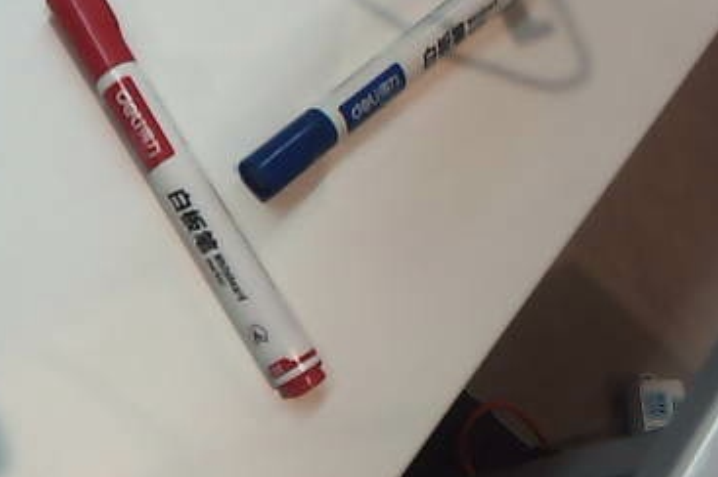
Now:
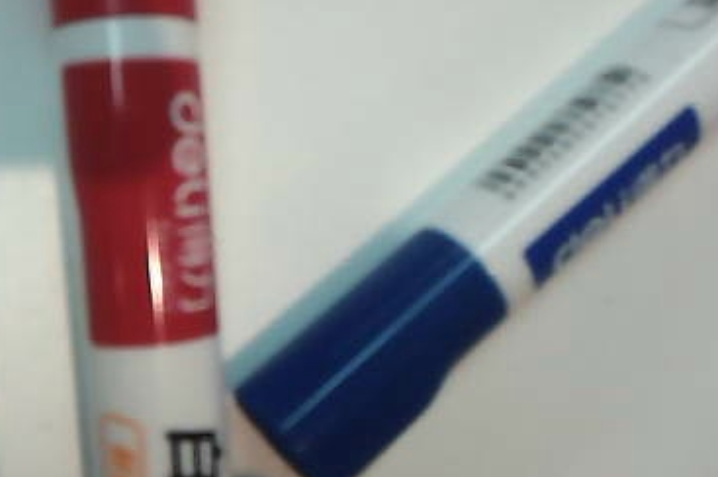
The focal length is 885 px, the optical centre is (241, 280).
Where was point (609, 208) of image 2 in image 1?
[370, 96]
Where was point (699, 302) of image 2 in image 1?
[429, 149]
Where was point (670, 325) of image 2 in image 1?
[418, 157]
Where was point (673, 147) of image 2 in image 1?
[392, 76]
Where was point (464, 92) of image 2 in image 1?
[321, 73]
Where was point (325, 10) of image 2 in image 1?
[268, 47]
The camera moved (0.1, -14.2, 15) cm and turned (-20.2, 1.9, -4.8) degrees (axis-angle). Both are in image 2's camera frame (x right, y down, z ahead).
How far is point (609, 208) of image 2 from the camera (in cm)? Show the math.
Same point in image 1: (370, 96)
Lens distortion: small
Without the rotation = (370, 96) rotated by (20.2, -1.9, 4.8) degrees = (389, -257)
Parallax in y = -257 − 208 = -465 px
Pixels from centre = -257 − 280 = -537 px
Depth = (focal length × move down − pixels from centre × move ahead) ÷ parallax = (885 × (-14.2) − (-537) × 15) ÷ (-465) = (-12567 − (-8055)) ÷ (-465) = -4512 ÷ (-465) = 9.7 cm
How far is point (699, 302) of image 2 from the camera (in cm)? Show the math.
Same point in image 1: (429, 149)
Lens distortion: small
Without the rotation = (429, 149) rotated by (20.2, -1.9, 4.8) degrees = (445, -182)
Parallax in y = -182 − 302 = -484 px
Pixels from centre = -182 − 280 = -462 px
Depth = (focal length × move down − pixels from centre × move ahead) ÷ parallax = (885 × (-14.2) − (-462) × 15) ÷ (-484) = (-12567 − (-6930)) ÷ (-484) = -5637 ÷ (-484) = 11.6 cm
